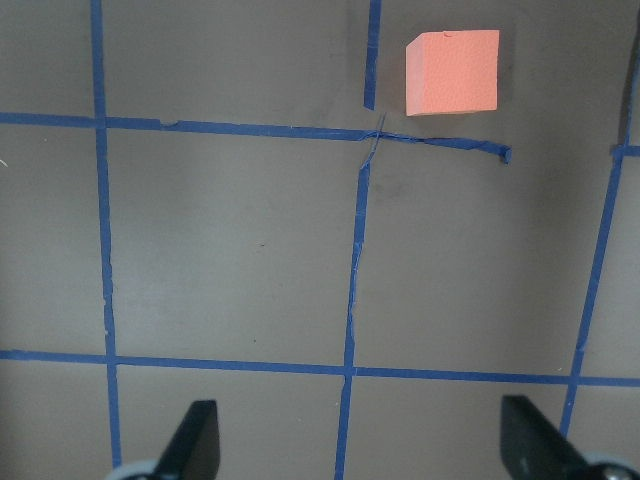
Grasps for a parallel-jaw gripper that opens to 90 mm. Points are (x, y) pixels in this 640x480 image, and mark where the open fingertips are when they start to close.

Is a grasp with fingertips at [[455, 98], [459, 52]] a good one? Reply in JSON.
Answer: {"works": false, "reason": "too_narrow"}

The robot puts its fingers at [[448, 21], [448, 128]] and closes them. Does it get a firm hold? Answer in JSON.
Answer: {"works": true}

